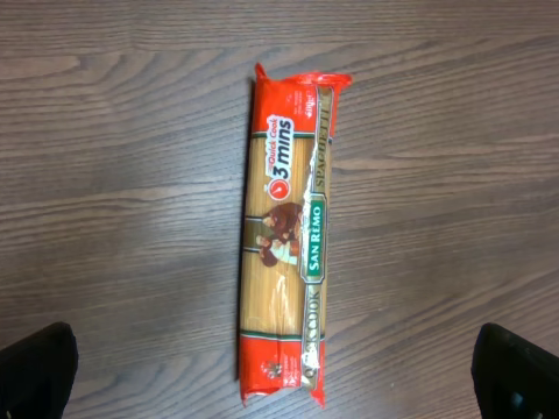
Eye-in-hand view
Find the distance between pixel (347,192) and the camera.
0.394 m

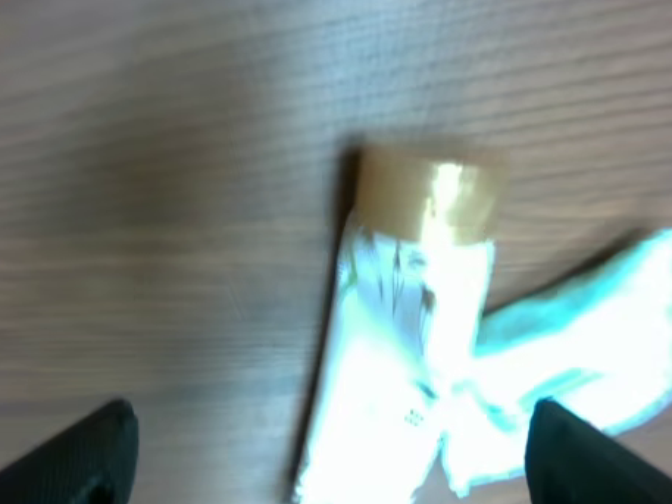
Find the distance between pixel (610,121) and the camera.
0.198 m

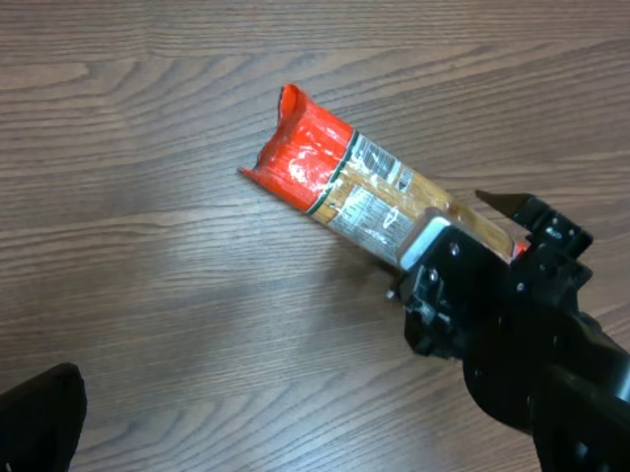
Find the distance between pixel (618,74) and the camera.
0.468 m

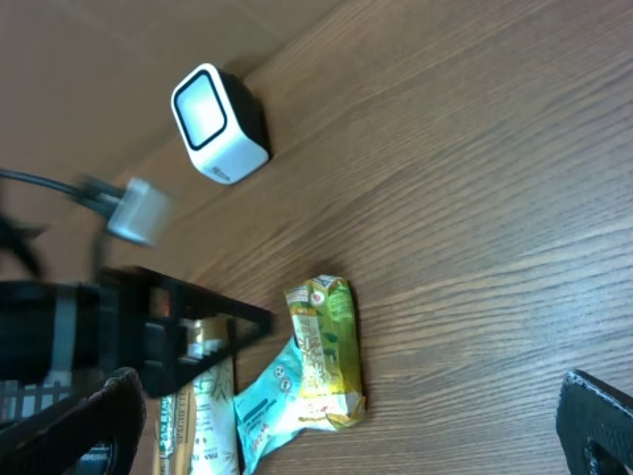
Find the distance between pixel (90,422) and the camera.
0.079 m

